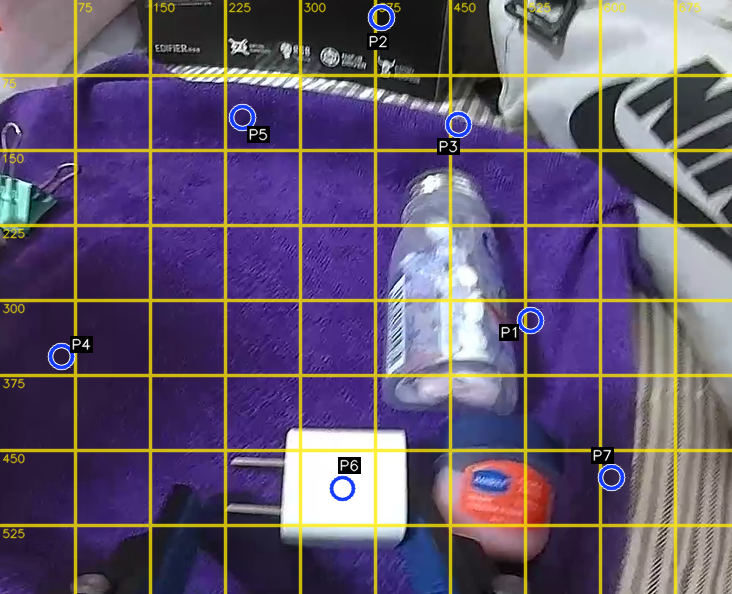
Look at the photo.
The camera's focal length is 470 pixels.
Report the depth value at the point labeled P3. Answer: 175 mm.
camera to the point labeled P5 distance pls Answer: 193 mm.
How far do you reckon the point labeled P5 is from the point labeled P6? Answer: 164 mm.
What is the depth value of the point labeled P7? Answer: 96 mm.
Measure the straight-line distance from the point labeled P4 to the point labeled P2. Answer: 227 mm.
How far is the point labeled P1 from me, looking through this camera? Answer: 155 mm.
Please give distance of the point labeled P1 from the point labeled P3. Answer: 81 mm.
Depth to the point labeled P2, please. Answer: 225 mm.
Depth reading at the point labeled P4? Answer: 139 mm.
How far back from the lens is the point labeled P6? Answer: 97 mm.
